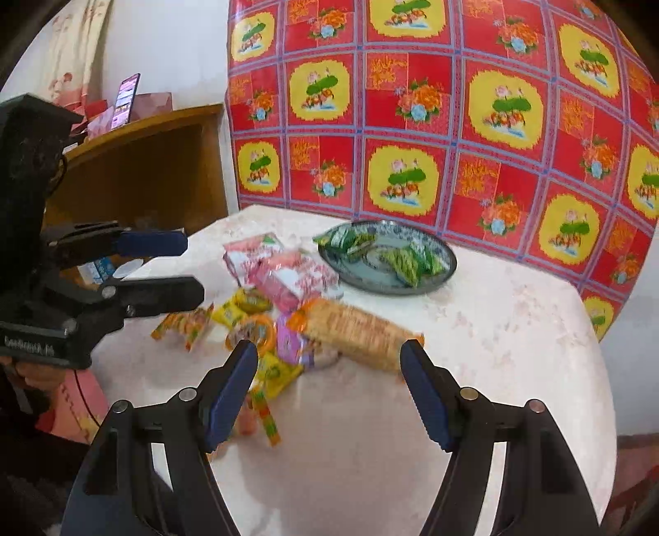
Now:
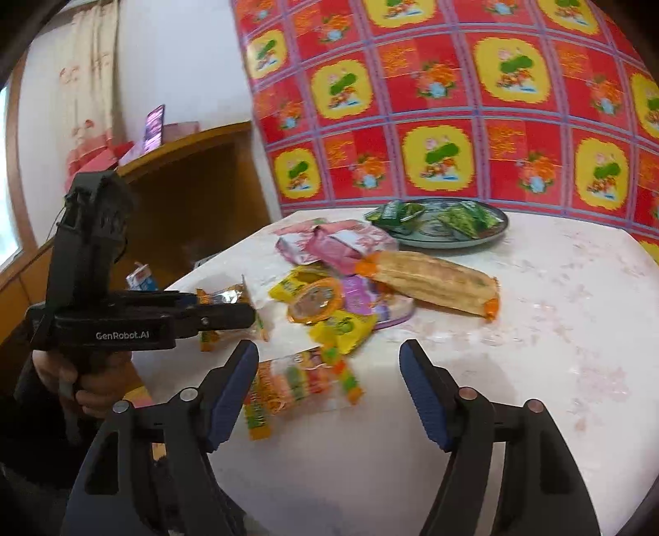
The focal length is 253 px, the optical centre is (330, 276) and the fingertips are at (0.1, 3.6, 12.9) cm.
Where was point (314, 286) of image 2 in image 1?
[252, 320]
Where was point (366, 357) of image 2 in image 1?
[289, 400]
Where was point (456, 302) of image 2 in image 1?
[377, 361]
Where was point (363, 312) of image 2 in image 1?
[290, 360]
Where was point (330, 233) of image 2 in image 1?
[272, 269]
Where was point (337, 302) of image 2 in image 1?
[269, 343]
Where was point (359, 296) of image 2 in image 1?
[290, 341]
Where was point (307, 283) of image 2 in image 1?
[246, 314]
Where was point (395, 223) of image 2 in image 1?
[341, 251]
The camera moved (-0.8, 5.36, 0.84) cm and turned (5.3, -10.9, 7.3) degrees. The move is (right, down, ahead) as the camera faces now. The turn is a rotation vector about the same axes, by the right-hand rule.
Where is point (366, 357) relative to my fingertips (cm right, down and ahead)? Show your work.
Same point in image 1: (289, 400)
Lens distortion: too large to triangulate
Estimated depth ≈ 14.8 cm
Right of the camera ≈ 2.2 cm
Down from the camera ≈ 5.0 cm
Offset = (right, down, depth) - fingertips = (2.2, 5.0, 14.8) - (0.1, 3.6, 12.9) = (2.1, 1.4, 1.9) cm
Would closing now pinch that exact spot? maybe
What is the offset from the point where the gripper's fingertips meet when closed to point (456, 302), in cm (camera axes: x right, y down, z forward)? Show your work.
Same point in image 1: (377, 361)
Lens distortion: small
Without the rotation = (377, 361) rotated by (-5.3, 10.9, -7.3) degrees = (445, 384)
Parallax in y = 384 - 302 = 82 px
Pixels from centre = 384 - 276 = 108 px
Depth = (focal length · move down - pixels from centre · move ahead) / parallax = (253 · 5.36 - 108 · 0.84) / 82 = (1356.08 - 90.72) / 82 = 1265.36 / 82 = 15.4 cm
Right of the camera ≈ 8.4 cm
Down from the camera ≈ 1.8 cm
Offset = (right, down, depth) - fingertips = (8.4, 1.8, 15.4) - (0.1, 3.6, 12.9) = (8.3, -1.8, 2.5) cm
Would closing now pinch that exact spot? no
